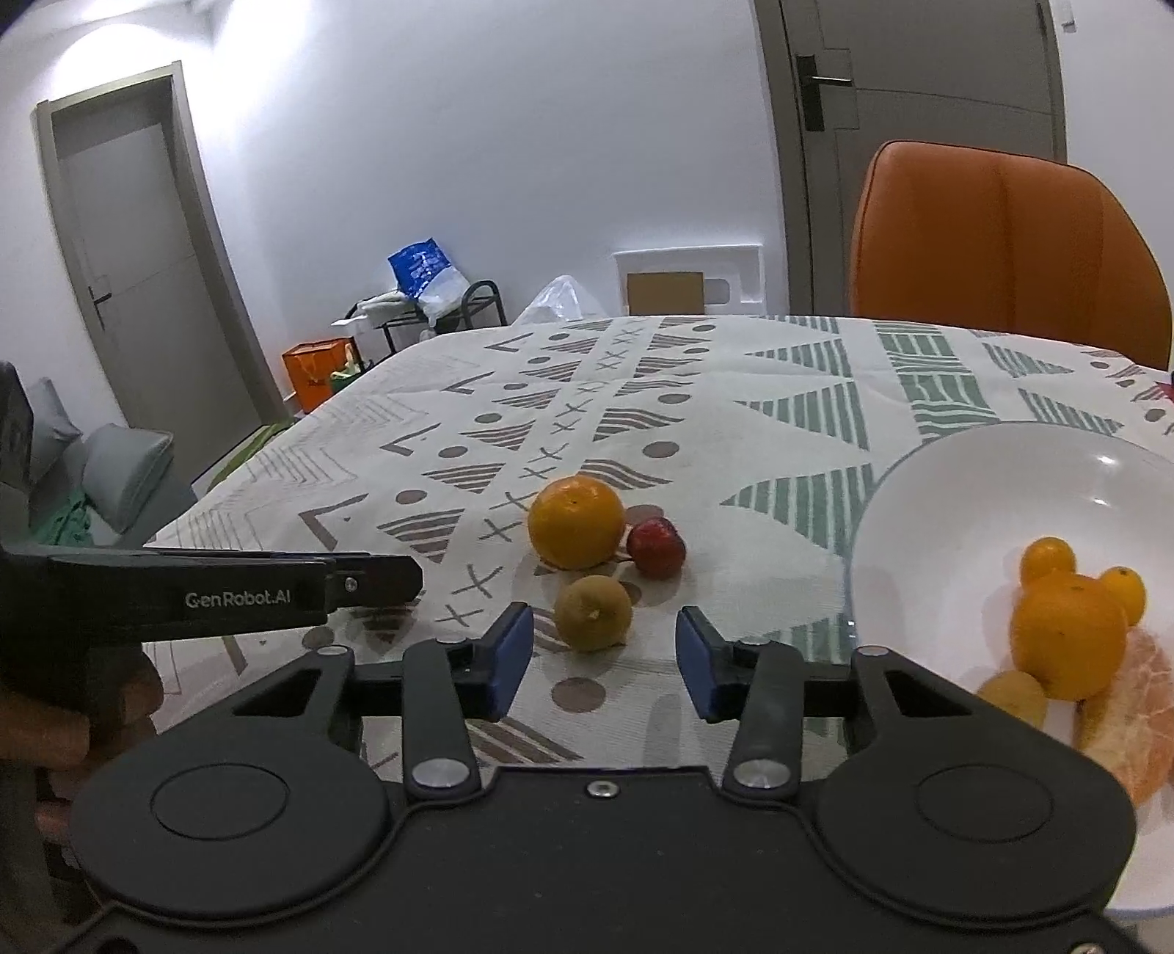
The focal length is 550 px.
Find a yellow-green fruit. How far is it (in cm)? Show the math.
Pixel: (593, 607)
Endpoints: (554, 622), (630, 603)
Size in pixels = sqrt((630 - 554)**2 + (622 - 603)**2) = 78 px
Actual size ~ 2.8 cm
Distance = focal length * actual size / size in pixels = 550 * 2.8 / 78 = 19.7 cm
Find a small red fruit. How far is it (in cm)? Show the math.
Pixel: (654, 541)
Endpoints: (641, 522), (673, 576)
Size in pixels = sqrt((673 - 641)**2 + (576 - 522)**2) = 63 px
Actual size ~ 2.4 cm
Distance = focal length * actual size / size in pixels = 550 * 2.4 / 63 = 21.0 cm
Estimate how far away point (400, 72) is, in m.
1.447
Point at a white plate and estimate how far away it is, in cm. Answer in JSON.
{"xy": [947, 525], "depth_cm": 18.1}
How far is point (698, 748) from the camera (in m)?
0.152
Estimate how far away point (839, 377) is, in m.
0.321
